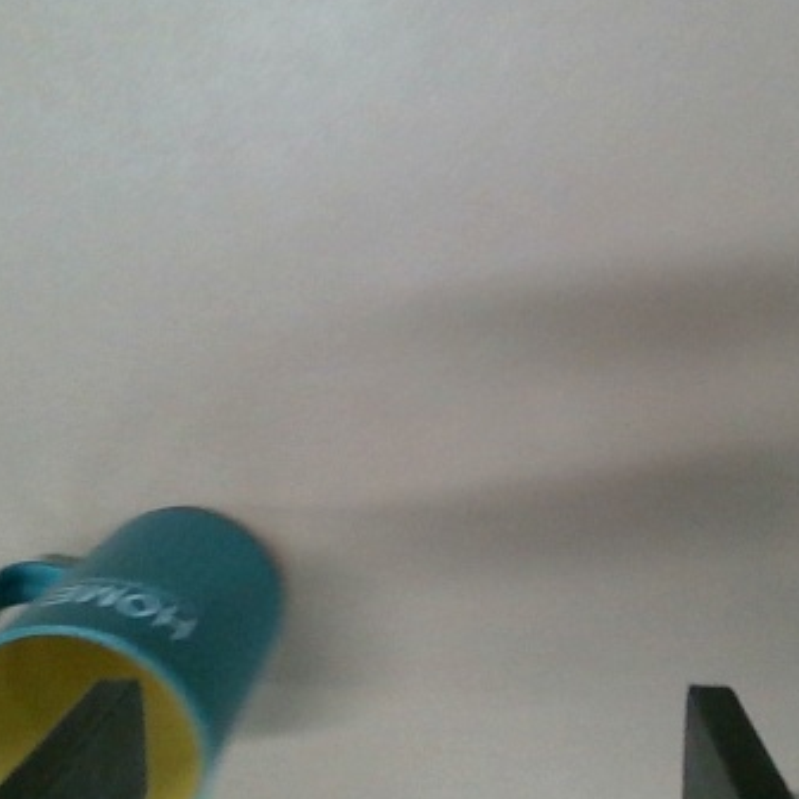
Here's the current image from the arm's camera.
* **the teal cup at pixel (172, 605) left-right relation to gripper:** left
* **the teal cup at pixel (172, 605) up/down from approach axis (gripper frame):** 1 inch down
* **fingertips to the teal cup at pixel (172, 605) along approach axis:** 5 inches
